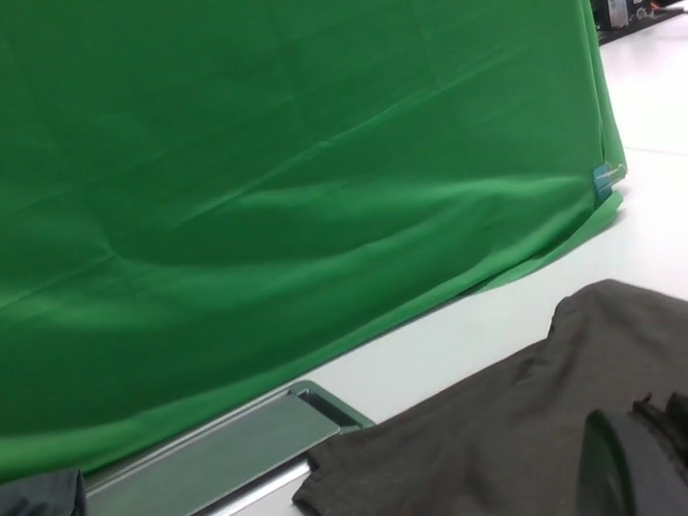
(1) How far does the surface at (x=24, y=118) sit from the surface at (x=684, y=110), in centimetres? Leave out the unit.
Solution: 90.7
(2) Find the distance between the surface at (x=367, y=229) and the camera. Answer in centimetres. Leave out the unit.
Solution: 76.6
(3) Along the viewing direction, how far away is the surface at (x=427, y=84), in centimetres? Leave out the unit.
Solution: 78.5
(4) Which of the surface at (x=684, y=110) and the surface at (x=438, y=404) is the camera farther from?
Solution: surface at (x=684, y=110)
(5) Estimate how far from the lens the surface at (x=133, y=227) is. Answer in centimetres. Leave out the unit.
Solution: 65.4
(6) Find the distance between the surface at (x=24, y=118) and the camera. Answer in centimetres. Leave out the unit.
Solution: 60.1
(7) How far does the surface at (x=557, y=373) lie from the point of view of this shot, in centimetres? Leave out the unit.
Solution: 65.2
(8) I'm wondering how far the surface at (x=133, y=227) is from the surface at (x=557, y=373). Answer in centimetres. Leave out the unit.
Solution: 33.7
